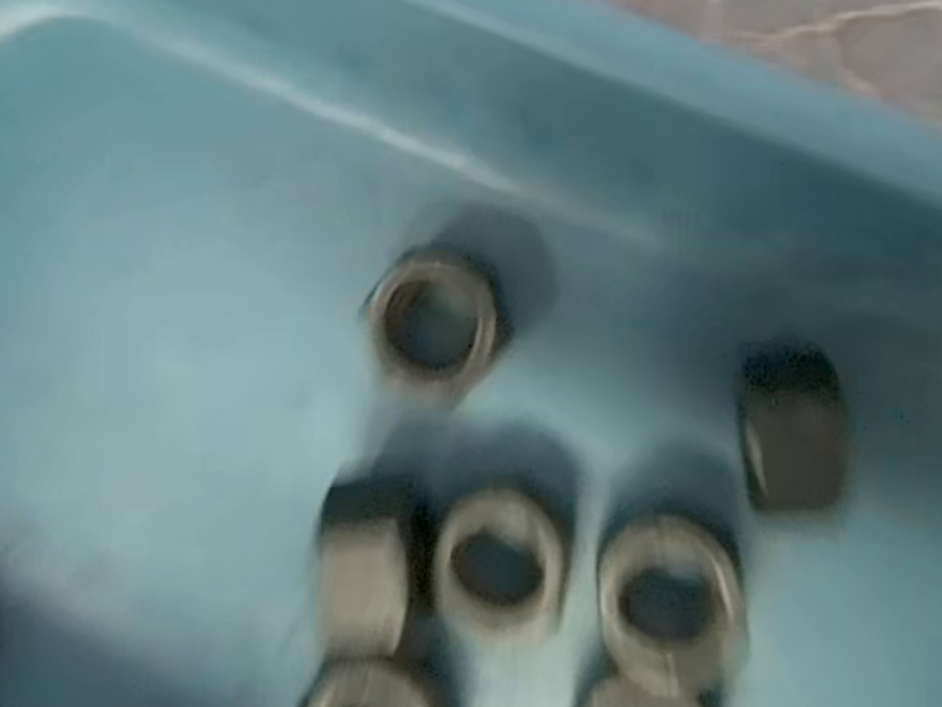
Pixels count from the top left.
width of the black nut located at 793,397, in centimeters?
About 1.4 cm across.
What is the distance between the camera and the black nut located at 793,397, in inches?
Around 5.2 in.
